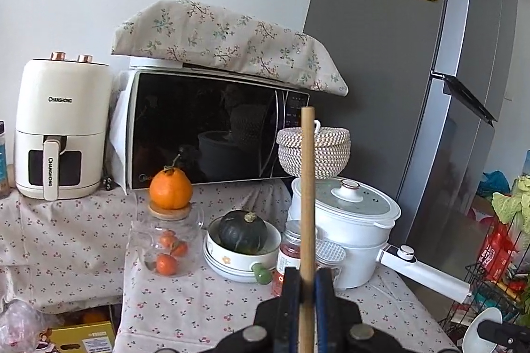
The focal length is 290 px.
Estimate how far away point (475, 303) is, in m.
0.593
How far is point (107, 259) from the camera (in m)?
0.544
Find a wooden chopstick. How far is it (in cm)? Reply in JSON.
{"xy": [310, 284], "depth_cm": 11.7}
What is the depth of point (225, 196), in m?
0.734
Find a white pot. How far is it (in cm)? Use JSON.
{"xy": [357, 216], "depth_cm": 50.6}
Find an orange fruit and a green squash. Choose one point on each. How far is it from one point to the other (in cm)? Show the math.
Orange fruit: at (166, 265), depth ≈ 48.7 cm
Green squash: at (242, 231), depth ≈ 53.5 cm
Difference across the image ≈ 15.4 cm
Depth difference = 53.5 - 48.7 = 4.8 cm
Distance = √(difference across the image² + depth difference²) = √(15.4² + 4.8²) = 16.1 cm
